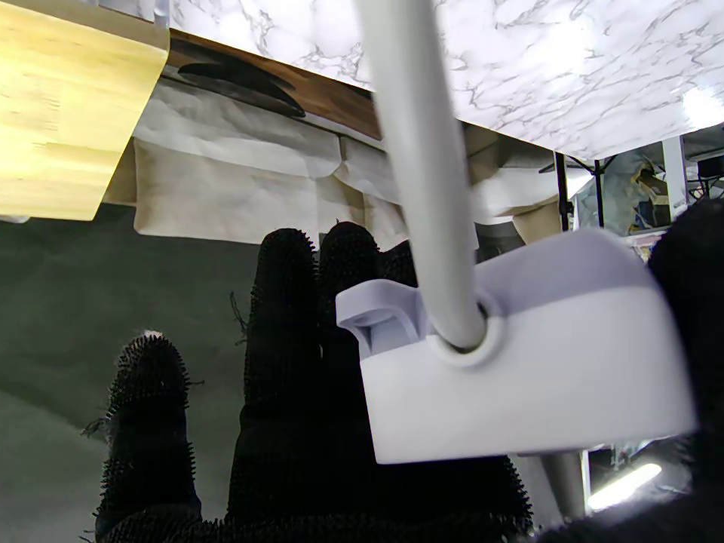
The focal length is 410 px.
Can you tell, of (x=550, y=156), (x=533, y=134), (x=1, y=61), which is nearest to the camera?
(x=1, y=61)

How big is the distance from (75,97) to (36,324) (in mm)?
480

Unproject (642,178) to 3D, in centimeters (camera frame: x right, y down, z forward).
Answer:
(190.5, -63.0, 276.0)

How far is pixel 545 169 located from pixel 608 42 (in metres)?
0.95

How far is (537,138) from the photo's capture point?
0.70 m

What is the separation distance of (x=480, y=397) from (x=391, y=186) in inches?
36.16

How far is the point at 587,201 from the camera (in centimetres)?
205.7

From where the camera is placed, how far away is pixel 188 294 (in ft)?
2.03

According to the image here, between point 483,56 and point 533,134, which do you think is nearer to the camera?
point 483,56

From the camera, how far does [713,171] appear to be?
277.0 cm

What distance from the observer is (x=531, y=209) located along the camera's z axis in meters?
1.34

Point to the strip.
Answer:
(535, 378)

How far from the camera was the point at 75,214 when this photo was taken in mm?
307

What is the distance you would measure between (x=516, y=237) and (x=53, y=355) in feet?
4.13

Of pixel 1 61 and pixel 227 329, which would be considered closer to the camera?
pixel 1 61

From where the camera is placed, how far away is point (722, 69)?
1.635ft

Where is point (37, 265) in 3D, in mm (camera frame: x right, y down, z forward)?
(-409, -8, 521)

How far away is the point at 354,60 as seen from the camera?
45.1 centimetres
